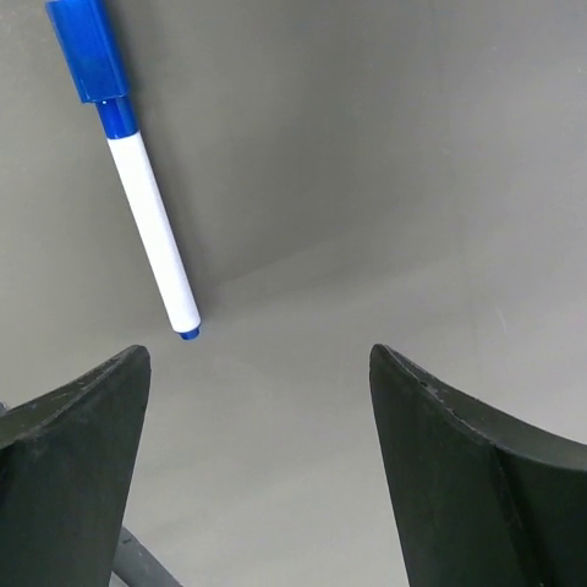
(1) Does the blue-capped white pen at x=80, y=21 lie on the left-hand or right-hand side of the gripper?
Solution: That's left.
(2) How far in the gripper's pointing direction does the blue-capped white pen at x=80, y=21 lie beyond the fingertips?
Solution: Roughly 0.040 metres ahead of the tips.
